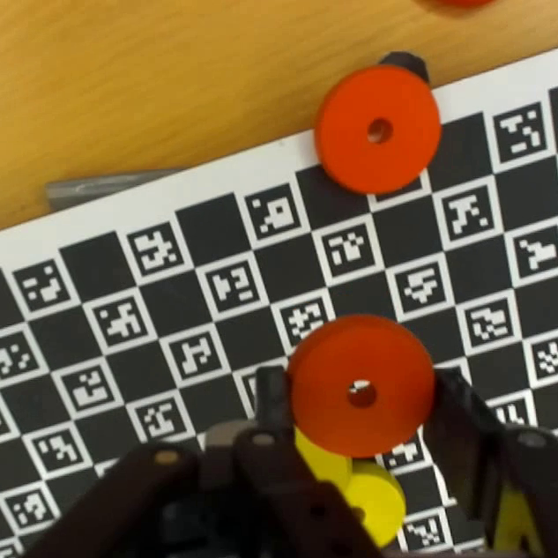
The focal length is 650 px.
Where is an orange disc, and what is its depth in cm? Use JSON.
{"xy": [359, 368], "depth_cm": 16.0}
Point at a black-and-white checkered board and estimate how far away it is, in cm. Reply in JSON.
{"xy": [65, 342], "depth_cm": 22.1}
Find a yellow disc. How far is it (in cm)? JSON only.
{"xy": [375, 494], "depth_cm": 23.4}
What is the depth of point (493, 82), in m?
0.20
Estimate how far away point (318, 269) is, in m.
0.21
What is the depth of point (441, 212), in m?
0.21
